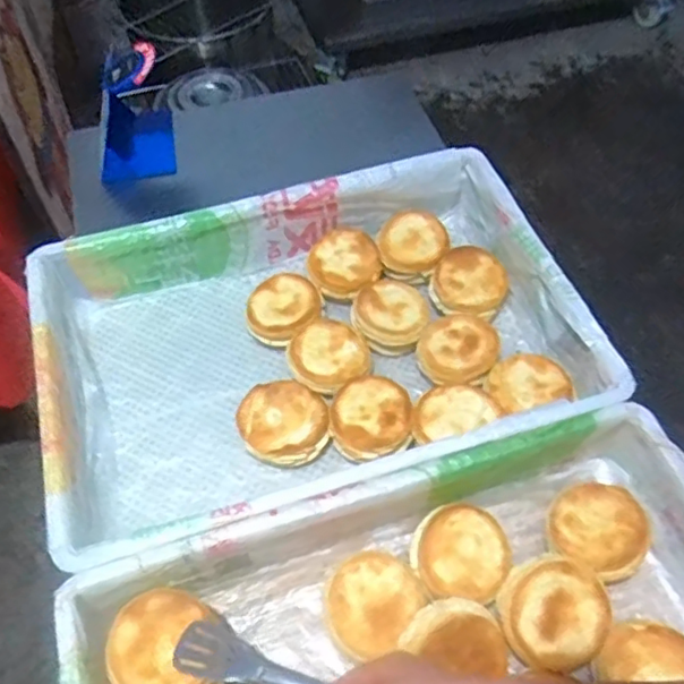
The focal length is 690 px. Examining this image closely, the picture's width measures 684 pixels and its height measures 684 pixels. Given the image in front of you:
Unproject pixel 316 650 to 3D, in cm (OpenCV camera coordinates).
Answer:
(-2.5, 30.5, 67.9)

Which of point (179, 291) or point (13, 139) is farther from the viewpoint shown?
point (13, 139)

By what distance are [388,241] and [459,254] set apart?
0.104 meters

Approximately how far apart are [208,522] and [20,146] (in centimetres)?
85.8

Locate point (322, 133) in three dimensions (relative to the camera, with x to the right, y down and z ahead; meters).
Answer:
(-0.033, -0.348, 1.146)

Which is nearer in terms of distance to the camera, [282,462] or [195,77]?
[282,462]

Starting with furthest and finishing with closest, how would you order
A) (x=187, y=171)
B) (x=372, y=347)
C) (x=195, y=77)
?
(x=195, y=77) > (x=187, y=171) > (x=372, y=347)

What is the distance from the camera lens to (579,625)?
0.638 m

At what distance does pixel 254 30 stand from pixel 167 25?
0.286 metres

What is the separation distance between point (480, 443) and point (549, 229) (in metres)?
1.975

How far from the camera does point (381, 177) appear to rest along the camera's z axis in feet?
2.984

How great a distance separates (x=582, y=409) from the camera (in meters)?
0.697

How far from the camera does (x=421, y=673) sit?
20.89 inches

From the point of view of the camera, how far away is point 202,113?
44.61 inches

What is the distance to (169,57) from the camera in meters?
2.009

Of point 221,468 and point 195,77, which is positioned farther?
point 195,77

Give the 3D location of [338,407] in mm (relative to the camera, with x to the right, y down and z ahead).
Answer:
(-5, 75, 796)

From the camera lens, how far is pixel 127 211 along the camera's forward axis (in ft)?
3.605

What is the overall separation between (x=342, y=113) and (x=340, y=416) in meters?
0.575

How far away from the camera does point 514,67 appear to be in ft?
8.566

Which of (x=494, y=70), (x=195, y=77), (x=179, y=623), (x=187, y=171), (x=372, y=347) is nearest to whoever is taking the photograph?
(x=179, y=623)

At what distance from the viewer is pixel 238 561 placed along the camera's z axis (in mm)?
672

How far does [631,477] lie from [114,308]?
672 mm
